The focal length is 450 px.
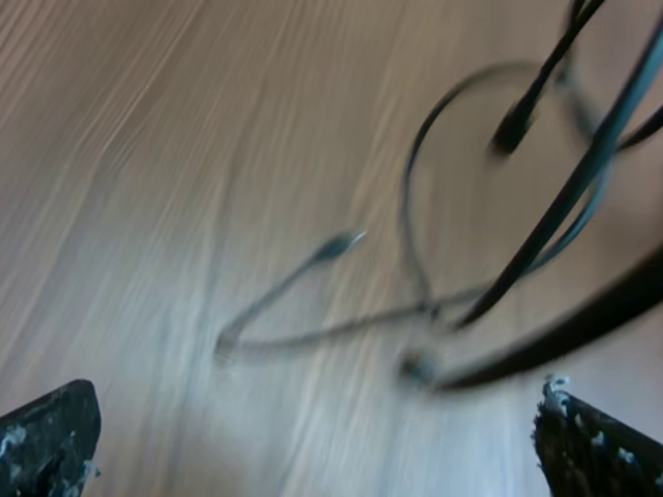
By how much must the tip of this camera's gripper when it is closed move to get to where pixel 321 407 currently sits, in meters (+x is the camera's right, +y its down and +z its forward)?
(-0.006, 0.091, 0.255)

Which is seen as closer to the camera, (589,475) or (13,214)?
(589,475)

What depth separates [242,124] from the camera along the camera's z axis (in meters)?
0.42

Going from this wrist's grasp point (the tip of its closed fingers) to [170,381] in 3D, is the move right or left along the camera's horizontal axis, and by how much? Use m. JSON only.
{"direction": "left", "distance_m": 0.118}

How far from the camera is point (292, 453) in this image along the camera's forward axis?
33.5 centimetres

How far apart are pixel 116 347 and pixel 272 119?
0.807 feet

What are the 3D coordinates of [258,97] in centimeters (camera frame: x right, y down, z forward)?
(-7.1, -14.8, 43.8)

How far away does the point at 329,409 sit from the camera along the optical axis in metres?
0.35

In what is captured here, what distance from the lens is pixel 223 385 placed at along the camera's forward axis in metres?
0.34

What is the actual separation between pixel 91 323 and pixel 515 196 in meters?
0.41

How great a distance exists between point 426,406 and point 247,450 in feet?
0.48

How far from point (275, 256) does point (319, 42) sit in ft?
0.82

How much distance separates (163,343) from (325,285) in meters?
0.14

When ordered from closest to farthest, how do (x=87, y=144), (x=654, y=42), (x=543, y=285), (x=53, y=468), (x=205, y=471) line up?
(x=53, y=468) < (x=205, y=471) < (x=87, y=144) < (x=543, y=285) < (x=654, y=42)

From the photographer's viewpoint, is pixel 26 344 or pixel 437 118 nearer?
pixel 26 344

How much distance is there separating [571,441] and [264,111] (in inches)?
15.92

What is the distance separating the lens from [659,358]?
1.424 ft

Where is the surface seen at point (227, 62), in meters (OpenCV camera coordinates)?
(-0.104, -0.185, 0.444)

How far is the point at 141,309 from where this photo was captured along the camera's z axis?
1.137 feet

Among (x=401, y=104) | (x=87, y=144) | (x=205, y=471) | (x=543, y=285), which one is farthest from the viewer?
(x=401, y=104)

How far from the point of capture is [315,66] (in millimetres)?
467

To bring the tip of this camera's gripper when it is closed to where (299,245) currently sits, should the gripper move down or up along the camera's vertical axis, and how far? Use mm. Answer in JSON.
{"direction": "up", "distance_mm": 37}

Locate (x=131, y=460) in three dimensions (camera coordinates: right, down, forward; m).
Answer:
(-0.140, 0.149, 0.310)

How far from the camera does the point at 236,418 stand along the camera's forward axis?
1.098 feet

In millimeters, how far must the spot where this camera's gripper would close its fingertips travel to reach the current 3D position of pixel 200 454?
270

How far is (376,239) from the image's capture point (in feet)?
1.35
